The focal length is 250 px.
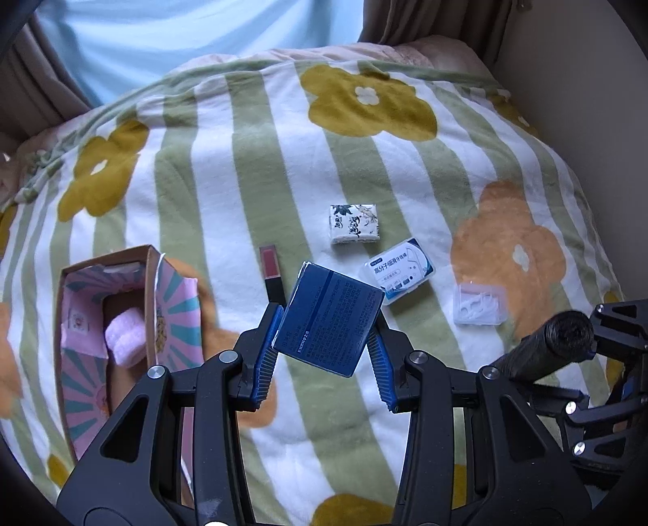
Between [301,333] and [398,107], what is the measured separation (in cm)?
46.9

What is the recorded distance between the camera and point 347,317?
99 millimetres

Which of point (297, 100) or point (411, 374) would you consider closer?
point (411, 374)

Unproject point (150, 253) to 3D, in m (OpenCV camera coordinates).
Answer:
(-0.181, -0.006, 0.217)

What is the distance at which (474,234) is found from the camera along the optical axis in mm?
328

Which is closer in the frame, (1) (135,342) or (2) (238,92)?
(1) (135,342)

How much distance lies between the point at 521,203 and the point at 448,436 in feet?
1.532

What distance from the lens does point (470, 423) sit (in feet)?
0.204

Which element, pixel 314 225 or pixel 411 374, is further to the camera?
pixel 314 225

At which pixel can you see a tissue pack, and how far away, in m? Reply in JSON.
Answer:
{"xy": [355, 223], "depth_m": 0.317}

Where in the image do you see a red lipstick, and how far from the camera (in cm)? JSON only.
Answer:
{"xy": [270, 266], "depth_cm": 30.4}

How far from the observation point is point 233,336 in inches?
10.88

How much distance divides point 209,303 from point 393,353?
26.8cm

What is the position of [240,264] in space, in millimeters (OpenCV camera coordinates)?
(-105, 7, 311)

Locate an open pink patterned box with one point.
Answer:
(105, 323)

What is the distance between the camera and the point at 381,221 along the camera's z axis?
33.5 centimetres

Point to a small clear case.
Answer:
(479, 304)

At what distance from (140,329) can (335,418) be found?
25.8 centimetres

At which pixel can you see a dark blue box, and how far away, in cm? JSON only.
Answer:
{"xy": [329, 319], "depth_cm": 9.8}

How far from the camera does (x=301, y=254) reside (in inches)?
12.61

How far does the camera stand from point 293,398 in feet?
0.824

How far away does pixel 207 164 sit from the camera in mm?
344

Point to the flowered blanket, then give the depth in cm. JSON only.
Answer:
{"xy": [251, 170], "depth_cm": 34.6}
